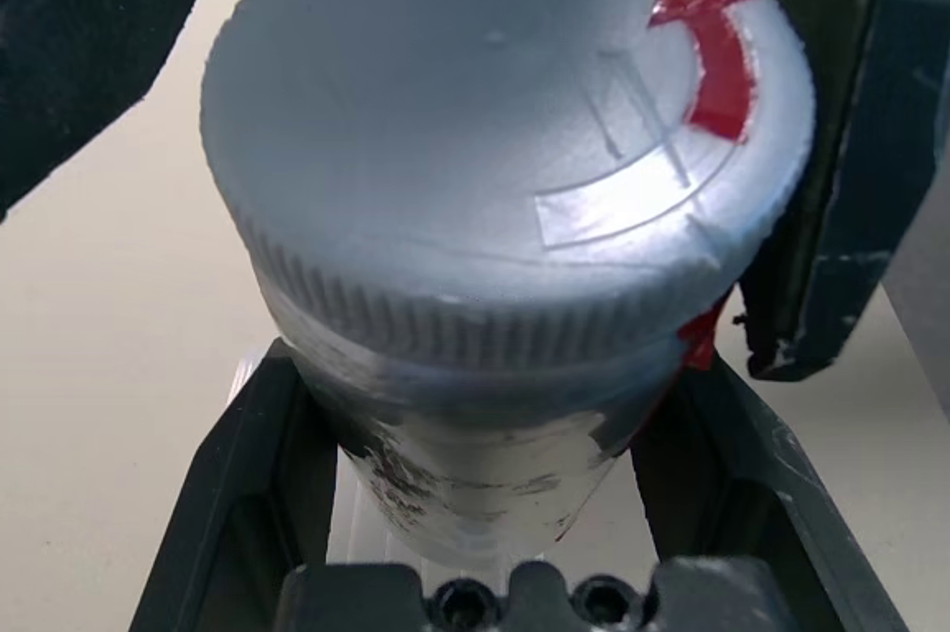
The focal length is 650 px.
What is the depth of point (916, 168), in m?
0.07
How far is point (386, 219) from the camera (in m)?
0.06
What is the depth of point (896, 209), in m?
0.07
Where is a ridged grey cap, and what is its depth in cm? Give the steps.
Position in the image: (504, 135)
Opposite edges: (203, 138), (810, 138)
Span in the image = 810 − 203 = 607 px
Actual span ≈ 5.7 cm
Depth = focal length × actual span / span in the image = 650 × 5.7 / 607 = 6.1 cm
